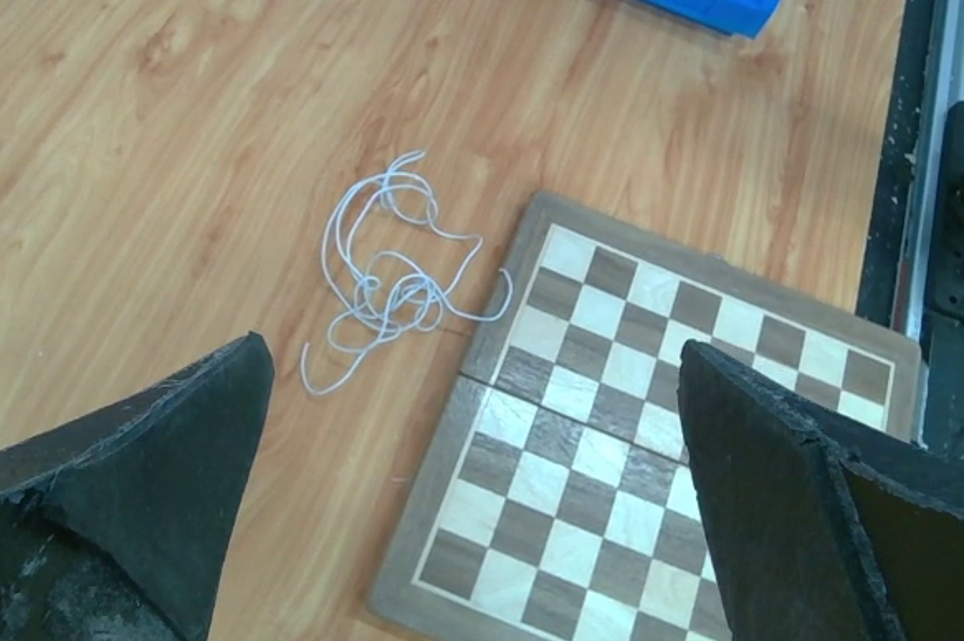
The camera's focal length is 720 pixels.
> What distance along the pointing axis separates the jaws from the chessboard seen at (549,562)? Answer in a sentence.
Only counting the approach direction, the chessboard is forward of the fingertip plane by 0.05 metres.
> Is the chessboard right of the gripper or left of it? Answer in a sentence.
Compared with the jaws, the chessboard is off to the right.
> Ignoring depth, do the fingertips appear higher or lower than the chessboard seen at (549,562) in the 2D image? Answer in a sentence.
The fingertips are higher in the 2D image.
